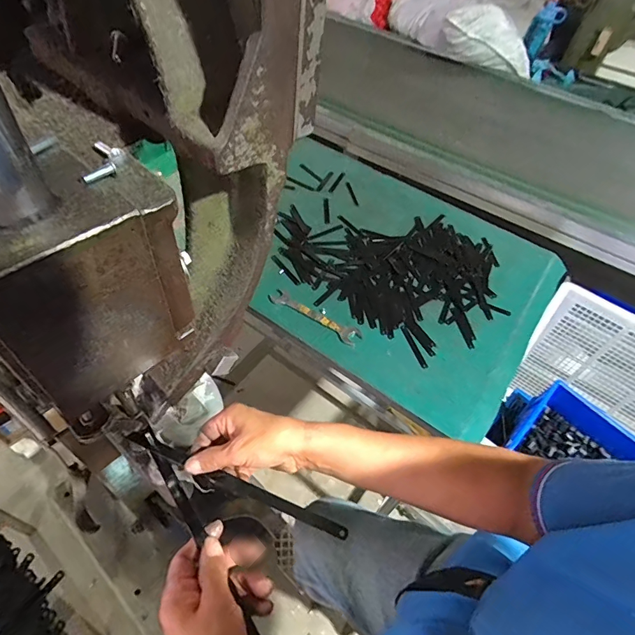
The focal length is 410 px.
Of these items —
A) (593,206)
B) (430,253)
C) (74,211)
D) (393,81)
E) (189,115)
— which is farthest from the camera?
(393,81)

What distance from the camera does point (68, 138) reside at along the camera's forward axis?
0.23 metres

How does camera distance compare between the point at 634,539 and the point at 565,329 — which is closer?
the point at 634,539

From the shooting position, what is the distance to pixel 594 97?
5.231 feet

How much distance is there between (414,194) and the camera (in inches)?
43.86

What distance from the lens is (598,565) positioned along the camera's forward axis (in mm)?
256

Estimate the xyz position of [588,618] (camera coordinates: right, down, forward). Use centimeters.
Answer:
(16.0, 17.9, 24.6)

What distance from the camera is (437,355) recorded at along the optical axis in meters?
0.80

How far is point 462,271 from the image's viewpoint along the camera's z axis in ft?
3.12

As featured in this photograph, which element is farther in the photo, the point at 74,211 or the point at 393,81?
the point at 393,81

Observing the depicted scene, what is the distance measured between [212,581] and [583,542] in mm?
277

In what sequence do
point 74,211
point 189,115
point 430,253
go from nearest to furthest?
1. point 74,211
2. point 189,115
3. point 430,253

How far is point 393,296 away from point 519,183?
0.59 meters

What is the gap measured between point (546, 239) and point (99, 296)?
48.85 inches

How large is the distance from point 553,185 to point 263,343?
3.837 ft

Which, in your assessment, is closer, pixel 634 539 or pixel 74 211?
pixel 74 211

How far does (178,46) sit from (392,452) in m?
0.36

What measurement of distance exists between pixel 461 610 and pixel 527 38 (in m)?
2.71

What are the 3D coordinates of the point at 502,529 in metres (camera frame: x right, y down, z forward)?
(0.174, 0.200, 0.392)

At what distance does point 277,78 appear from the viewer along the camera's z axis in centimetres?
20.9

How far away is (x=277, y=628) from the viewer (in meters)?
1.20

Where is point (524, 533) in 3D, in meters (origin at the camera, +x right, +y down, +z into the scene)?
(0.191, 0.200, 0.383)

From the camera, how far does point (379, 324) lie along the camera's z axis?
83.9 cm
